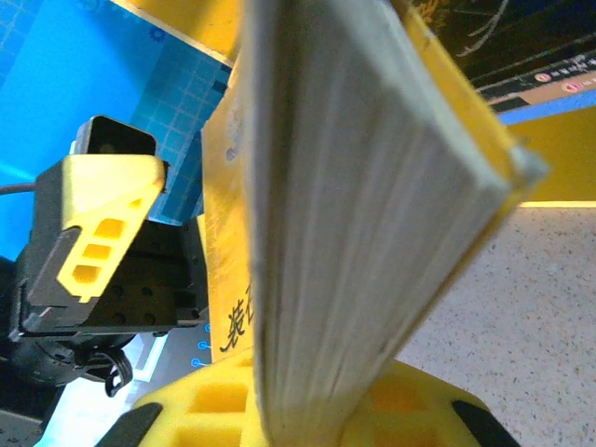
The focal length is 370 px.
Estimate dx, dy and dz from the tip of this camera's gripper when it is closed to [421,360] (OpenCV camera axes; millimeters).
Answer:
(128, 107, 290)

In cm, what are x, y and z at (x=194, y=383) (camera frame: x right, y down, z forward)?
(-2.0, 3.0, 6.9)

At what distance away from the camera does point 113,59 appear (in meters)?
0.636

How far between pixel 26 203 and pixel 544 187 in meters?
0.731

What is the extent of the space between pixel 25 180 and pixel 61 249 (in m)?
0.606

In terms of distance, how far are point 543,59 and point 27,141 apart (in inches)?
28.16

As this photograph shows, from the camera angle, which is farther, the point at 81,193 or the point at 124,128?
the point at 124,128

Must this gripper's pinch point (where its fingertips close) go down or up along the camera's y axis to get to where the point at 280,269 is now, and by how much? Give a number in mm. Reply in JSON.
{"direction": "up", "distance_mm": 29}

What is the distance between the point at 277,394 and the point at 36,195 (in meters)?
0.146

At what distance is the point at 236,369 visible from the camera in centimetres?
7.6

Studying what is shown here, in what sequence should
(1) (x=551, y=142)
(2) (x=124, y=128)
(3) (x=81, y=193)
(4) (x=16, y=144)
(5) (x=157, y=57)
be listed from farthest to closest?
1. (5) (x=157, y=57)
2. (4) (x=16, y=144)
3. (1) (x=551, y=142)
4. (2) (x=124, y=128)
5. (3) (x=81, y=193)

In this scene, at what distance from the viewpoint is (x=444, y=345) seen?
0.365 m

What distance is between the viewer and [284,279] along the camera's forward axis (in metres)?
0.052

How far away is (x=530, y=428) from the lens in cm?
26.8

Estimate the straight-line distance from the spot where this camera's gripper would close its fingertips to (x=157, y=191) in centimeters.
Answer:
8.4

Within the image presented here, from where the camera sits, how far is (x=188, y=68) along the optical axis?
68.2 centimetres

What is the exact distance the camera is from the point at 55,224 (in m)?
0.132

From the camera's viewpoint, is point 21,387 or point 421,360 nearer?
point 21,387

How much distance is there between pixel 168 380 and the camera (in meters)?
0.705

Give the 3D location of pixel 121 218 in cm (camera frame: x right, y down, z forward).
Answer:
(-6.7, -0.3, 13.6)

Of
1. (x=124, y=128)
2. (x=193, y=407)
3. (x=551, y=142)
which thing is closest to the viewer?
(x=193, y=407)

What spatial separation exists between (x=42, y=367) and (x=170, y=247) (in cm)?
10.8

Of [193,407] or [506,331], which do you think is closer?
[193,407]

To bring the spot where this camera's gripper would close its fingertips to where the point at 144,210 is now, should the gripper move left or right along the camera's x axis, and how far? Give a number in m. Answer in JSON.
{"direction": "left", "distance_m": 0.061}

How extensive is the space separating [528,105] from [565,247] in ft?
0.519

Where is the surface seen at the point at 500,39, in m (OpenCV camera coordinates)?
(0.110, -0.102, 0.197)

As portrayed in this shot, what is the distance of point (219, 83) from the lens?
0.705 m
